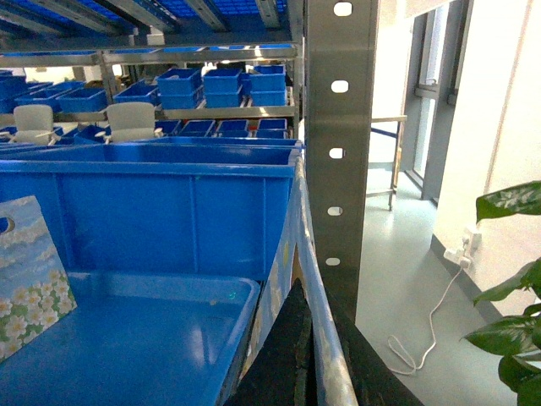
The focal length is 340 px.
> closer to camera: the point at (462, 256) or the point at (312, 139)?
The point at (312, 139).
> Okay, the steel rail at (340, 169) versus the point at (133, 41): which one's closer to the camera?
The steel rail at (340, 169).
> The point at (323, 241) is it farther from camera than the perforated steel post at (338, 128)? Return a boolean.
True
